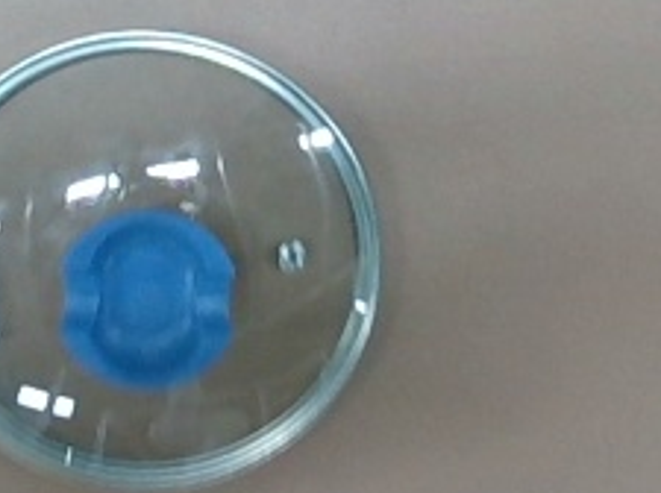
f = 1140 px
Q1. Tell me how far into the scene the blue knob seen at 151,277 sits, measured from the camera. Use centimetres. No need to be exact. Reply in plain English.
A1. Its depth is about 38 cm.

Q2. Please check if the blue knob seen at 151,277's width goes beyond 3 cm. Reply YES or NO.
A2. YES.

